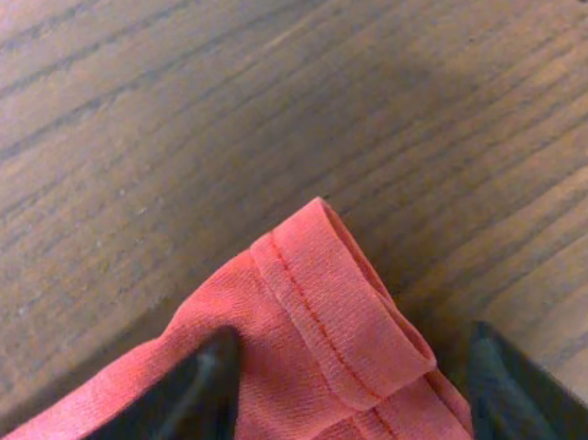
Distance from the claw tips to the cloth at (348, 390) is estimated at 1.0 centimetres.
